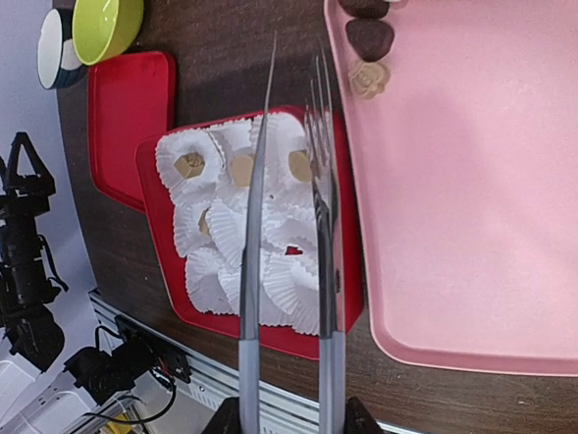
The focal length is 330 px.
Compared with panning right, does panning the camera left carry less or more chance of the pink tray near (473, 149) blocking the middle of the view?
less
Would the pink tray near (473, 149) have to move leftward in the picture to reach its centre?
yes
